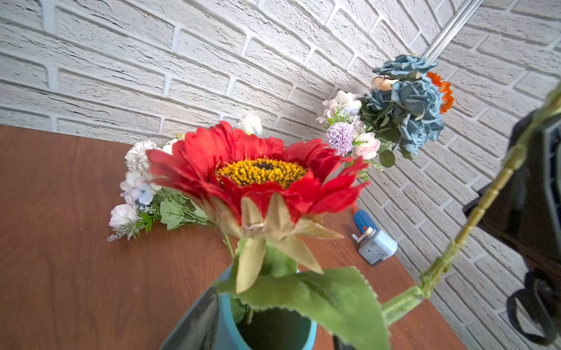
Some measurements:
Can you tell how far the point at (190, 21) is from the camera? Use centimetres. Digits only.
37.2
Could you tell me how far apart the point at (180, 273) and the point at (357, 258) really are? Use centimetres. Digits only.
45.6
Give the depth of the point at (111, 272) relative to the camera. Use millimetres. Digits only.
274
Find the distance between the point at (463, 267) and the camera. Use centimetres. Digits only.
56.9
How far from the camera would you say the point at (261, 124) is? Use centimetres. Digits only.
54.2
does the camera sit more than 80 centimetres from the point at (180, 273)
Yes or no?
no
